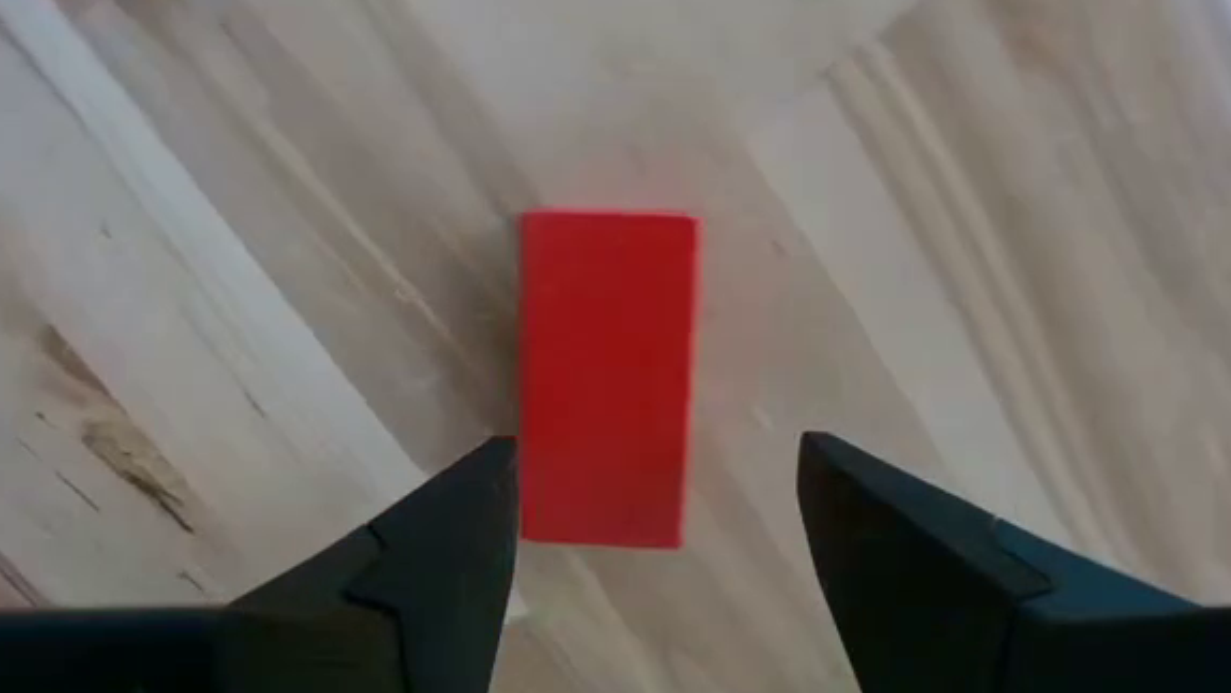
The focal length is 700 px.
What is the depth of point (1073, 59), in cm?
11.8
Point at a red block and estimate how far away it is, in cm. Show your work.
Pixel: (610, 262)
Opposite edges: (602, 543), (610, 213)
Span in pixels = √((610 − 602)² + (543 − 213)²) = 330 px
Real span ≈ 6.0 cm
Depth = focal length × real span ÷ span in pixels = 700 × 6.0 ÷ 330 = 12.7 cm
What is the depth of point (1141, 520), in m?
0.134
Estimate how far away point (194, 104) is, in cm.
12.9
